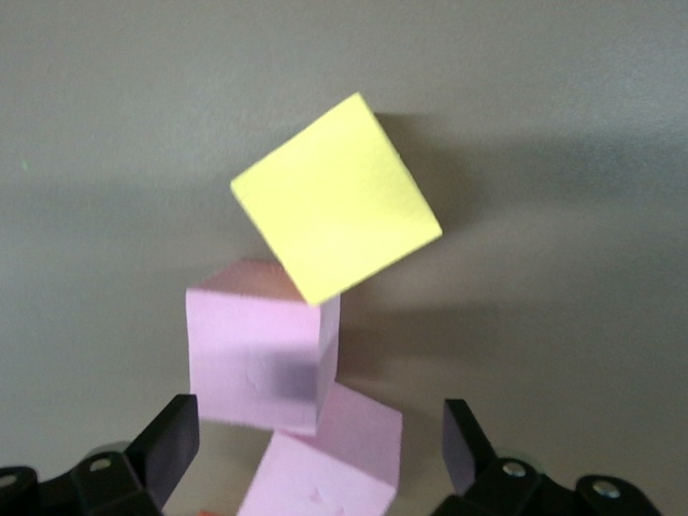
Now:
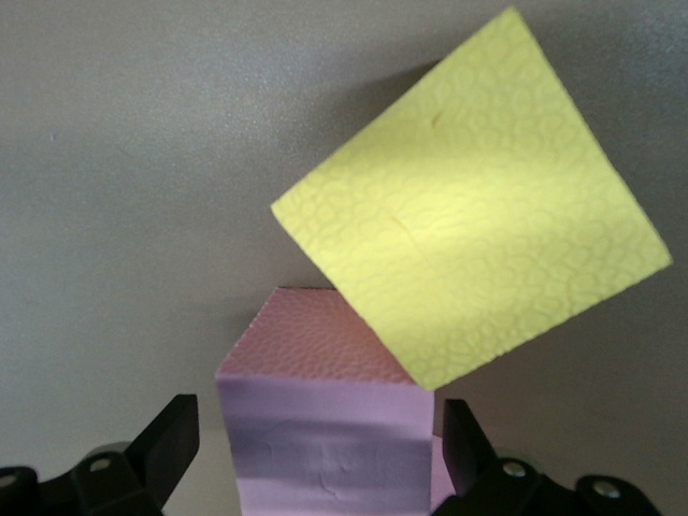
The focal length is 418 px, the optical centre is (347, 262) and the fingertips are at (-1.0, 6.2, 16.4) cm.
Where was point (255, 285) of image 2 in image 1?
[220, 255]
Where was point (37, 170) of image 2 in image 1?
[77, 158]
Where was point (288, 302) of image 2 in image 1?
[242, 265]
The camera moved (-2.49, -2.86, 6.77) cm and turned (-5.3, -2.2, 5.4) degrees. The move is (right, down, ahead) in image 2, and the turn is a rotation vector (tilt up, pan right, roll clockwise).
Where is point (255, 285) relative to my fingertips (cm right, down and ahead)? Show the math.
Match in image 1: (220, 255)
Lens distortion: small
With the camera's turn undone = (220, 255) rotated by (5.3, 2.2, -5.4) degrees = (235, 228)
Disparity in y = 228 - 285 = -57 px
Pixels from centre = 228 - 262 = -34 px
Depth = (focal length * move down - pixels from centre * move ahead) / disparity = (418 * (-2.86) - (-34) * 6.77) / (-57) = (-1195.48 - (-230.18)) / (-57) = -965.3 / (-57) = 16.9 cm
Right of the camera = (x - centre x) * depth / focal length = (255 - 347) * 16.9 / 418 = -3.7 cm
Down from the camera = (y - centre y) * depth / focal length = (285 - 262) * 16.9 / 418 = 0.9 cm
Offset = (right, down, depth) - fingertips = (-3.7, 0.9, 16.9) - (-1.0, 6.2, 16.4) = (-2.7, -5.3, 0.5) cm
Is that point where the fingertips would close? no
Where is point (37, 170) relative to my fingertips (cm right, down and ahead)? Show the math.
Match in image 1: (77, 158)
Lens distortion: small
With the camera's turn undone = (77, 158) rotated by (5.3, 2.2, -5.4) degrees = (83, 144)
Disparity in x = 83 - 37 = 46 px
Pixels from centre = 83 - 347 = -264 px
Depth = (focal length * move right - pixels from centre * move ahead) / disparity = (418 * (-2.49) - (-264) * 6.77) / 46 = (-1040.82 - (-1787.28)) / 46 = 746.46 / 46 = 16.2 cm
Right of the camera: about -12.2 cm
Down from the camera: about -3.6 cm
Offset = (right, down, depth) - fingertips = (-12.2, -3.6, 16.2) - (-1.0, 6.2, 16.4) = (-11.2, -9.8, -0.2) cm
Is that point where the fingertips would close? no
